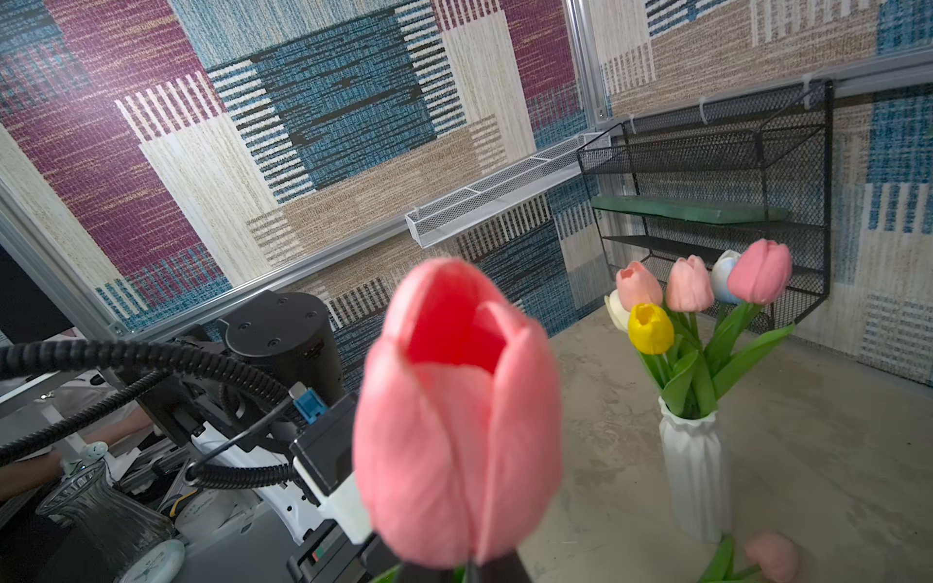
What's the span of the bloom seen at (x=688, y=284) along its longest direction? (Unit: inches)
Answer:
1.7 inches
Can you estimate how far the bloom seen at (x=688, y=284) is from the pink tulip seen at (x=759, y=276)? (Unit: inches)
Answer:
1.8 inches
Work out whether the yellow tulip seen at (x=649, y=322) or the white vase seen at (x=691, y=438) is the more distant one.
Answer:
The white vase
